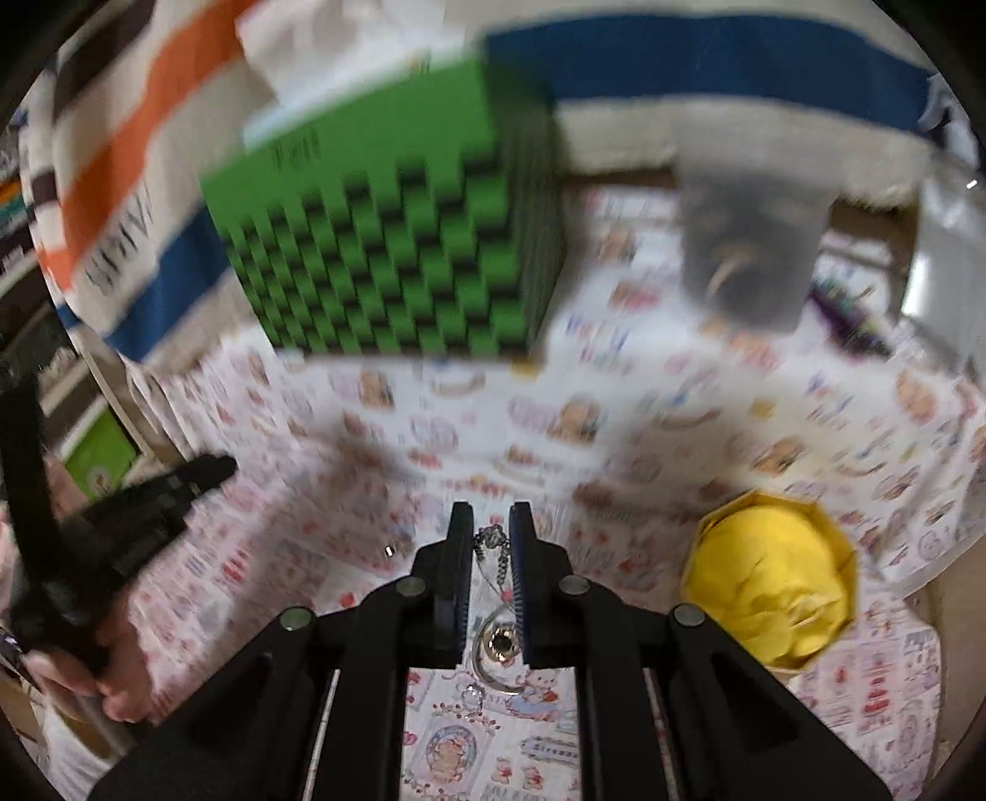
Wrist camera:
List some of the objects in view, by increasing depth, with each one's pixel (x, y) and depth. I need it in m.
1. clear plastic container: [756, 202]; 0.115 m
2. green tissue box: [420, 213]; 0.131 m

